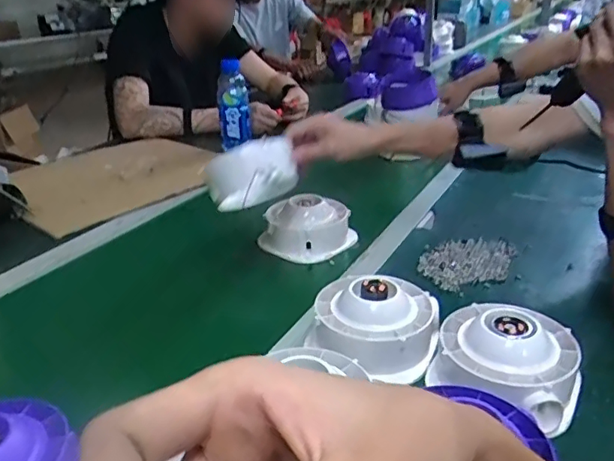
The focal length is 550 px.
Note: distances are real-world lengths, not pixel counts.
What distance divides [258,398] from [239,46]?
155.7 centimetres

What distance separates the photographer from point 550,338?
1.755 feet

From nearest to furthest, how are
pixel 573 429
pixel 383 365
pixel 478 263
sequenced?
pixel 573 429 → pixel 383 365 → pixel 478 263

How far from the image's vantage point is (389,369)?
573 mm

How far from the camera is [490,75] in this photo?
146.8cm

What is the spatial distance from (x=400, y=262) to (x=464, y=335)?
19.4 cm

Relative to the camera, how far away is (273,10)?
2216 mm

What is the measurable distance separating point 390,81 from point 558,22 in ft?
5.379

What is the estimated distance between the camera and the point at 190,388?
15.9 centimetres

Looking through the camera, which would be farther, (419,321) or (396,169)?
(396,169)

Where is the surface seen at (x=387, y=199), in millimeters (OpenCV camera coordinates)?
(198, -76, 1352)

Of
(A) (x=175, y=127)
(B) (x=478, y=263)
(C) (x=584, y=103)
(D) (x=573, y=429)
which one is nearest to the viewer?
(D) (x=573, y=429)

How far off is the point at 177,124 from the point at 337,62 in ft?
2.686

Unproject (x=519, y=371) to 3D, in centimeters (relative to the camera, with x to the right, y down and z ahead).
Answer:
(19.4, 12.9, 50.5)

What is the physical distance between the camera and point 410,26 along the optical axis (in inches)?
79.88

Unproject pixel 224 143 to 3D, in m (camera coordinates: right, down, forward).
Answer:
(-0.193, -0.203, 1.293)

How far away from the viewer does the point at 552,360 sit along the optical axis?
0.526 meters

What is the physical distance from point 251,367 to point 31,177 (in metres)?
0.959

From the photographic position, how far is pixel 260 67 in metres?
1.696

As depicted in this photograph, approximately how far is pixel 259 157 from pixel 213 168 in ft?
0.207

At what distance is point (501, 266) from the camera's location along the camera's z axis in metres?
0.749

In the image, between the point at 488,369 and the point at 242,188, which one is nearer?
the point at 488,369
